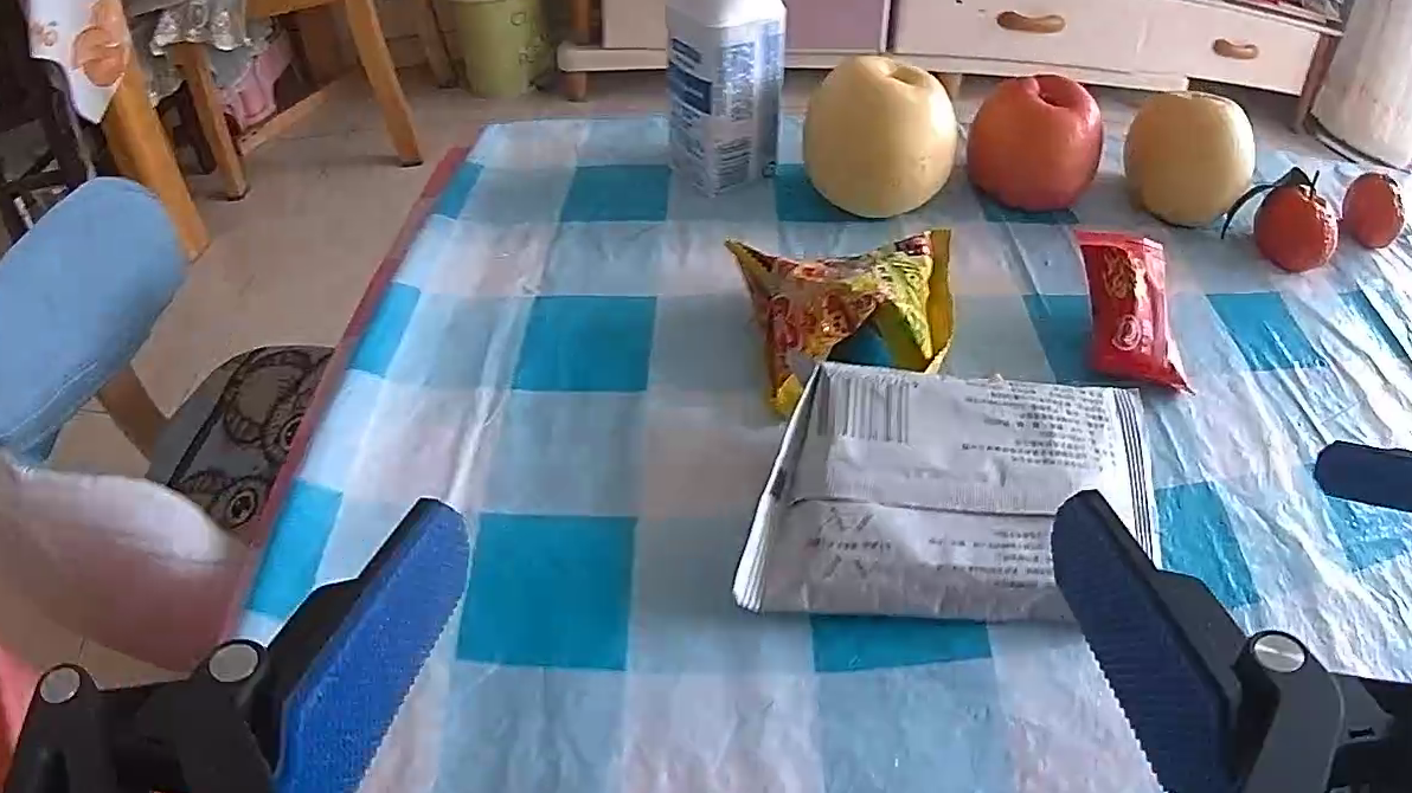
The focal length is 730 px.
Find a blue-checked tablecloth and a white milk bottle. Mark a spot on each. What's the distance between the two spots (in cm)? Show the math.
Blue-checked tablecloth: at (643, 761), depth ≈ 17.4 cm
White milk bottle: at (726, 63), depth ≈ 33.0 cm
Gap in the image plane ≈ 24.2 cm
Depth gap = 33.0 - 17.4 = 15.6 cm
Straight-line distance = √(gap in the image plane² + depth gap²) = √(24.2² + 15.6²) = 28.8 cm
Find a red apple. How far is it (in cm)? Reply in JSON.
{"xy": [1034, 140], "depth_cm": 34.8}
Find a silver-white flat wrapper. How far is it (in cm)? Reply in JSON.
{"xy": [951, 501], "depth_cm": 21.9}
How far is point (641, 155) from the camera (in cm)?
41.2
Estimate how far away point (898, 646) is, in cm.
20.4
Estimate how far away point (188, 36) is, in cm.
92.8
